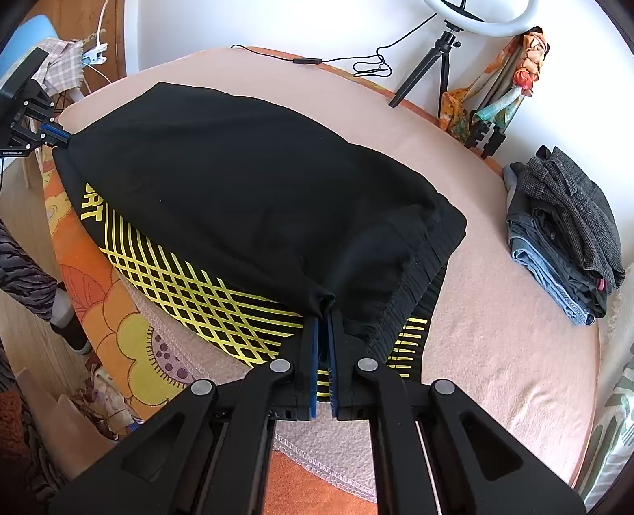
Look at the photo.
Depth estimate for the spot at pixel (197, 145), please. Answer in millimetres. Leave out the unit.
201
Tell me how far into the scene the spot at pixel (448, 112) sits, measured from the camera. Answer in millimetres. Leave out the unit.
384
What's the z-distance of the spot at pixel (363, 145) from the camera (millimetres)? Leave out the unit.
289
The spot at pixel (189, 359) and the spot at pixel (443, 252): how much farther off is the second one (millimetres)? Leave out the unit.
49
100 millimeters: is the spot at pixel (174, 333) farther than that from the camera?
yes
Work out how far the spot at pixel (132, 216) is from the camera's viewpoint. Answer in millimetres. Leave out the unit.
150
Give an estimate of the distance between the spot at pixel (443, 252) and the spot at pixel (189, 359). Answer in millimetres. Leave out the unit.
195
